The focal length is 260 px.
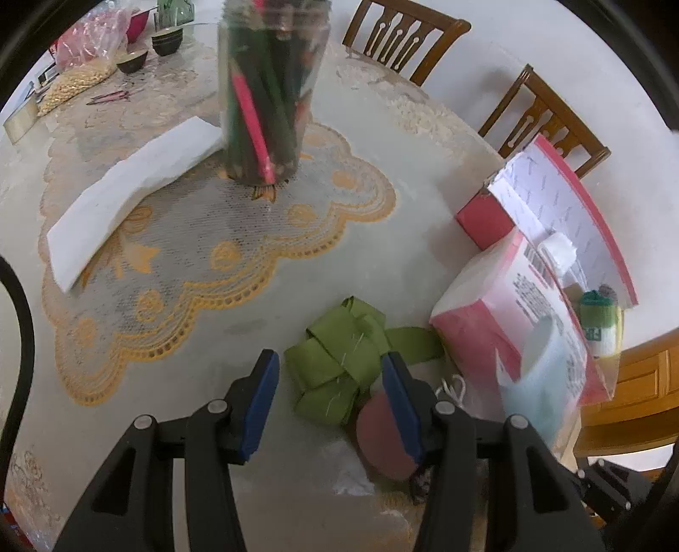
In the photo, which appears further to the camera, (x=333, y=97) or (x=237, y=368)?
(x=333, y=97)

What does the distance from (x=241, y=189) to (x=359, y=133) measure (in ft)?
0.458

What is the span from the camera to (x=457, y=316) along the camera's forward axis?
0.137 metres

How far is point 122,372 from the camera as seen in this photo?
11.5cm

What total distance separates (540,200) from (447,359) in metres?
0.276

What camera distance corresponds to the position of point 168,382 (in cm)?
12.2

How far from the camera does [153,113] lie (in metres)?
0.192

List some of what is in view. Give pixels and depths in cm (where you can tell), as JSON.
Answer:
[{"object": "folded olive-green fabric strap", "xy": [339, 361], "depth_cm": 13.5}, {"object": "pink-and-white plastic tissue pack", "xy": [501, 322], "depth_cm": 11.9}, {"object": "lace-patterned worktop", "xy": [238, 271]}]

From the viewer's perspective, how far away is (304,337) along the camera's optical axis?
15.0 centimetres

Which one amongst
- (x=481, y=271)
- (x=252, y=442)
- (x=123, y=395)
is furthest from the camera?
(x=481, y=271)

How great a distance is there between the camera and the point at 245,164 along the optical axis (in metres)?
0.161

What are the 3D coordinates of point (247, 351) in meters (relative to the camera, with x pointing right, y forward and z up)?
(-0.046, 0.140, -0.035)

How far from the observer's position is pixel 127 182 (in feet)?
0.481

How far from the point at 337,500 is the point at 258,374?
3.90 inches

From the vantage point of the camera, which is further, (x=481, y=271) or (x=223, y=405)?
(x=481, y=271)

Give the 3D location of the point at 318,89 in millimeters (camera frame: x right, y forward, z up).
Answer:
(-13, 254, 249)

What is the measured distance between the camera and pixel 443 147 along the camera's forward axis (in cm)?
26.3

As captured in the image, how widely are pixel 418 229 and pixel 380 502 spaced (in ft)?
0.665
